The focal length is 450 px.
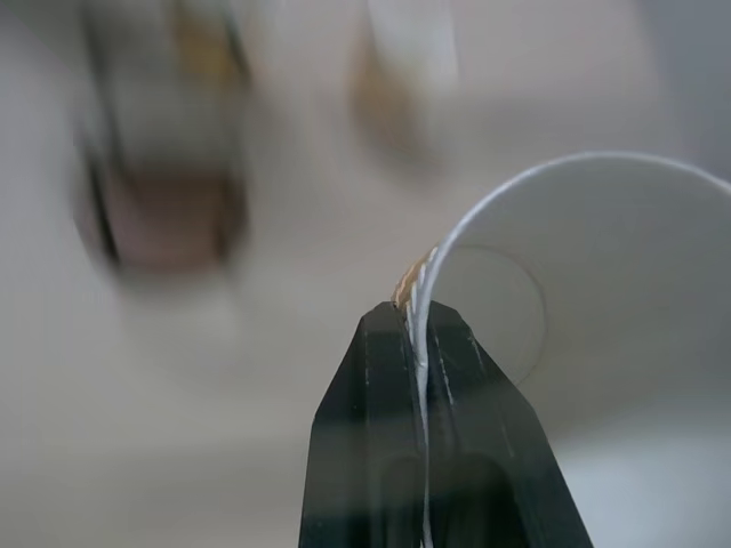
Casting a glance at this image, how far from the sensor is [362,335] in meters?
0.07

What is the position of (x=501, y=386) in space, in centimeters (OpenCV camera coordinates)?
(2.0, 1.6, 6.5)

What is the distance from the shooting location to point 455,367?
0.219 feet

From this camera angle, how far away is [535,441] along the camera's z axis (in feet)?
0.20

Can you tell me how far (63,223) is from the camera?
275 millimetres

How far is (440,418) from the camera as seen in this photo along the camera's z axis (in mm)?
63

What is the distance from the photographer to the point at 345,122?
0.40 metres

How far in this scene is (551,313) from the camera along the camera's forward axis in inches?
5.74

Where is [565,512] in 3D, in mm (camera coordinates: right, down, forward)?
(26, 29, 55)

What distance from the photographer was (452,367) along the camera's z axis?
0.07 meters

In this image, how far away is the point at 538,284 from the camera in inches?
5.58

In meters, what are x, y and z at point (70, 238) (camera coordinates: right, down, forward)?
(-0.178, -0.022, 0.274)
